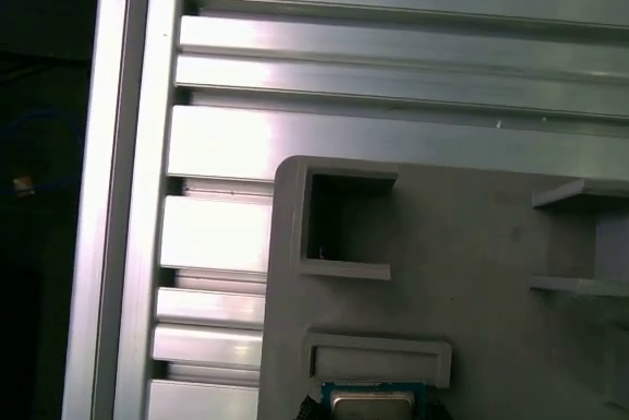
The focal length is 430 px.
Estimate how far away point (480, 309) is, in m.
0.18
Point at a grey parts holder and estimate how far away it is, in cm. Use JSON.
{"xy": [628, 220], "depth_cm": 15.7}
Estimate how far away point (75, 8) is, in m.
1.05
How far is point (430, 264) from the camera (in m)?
0.18
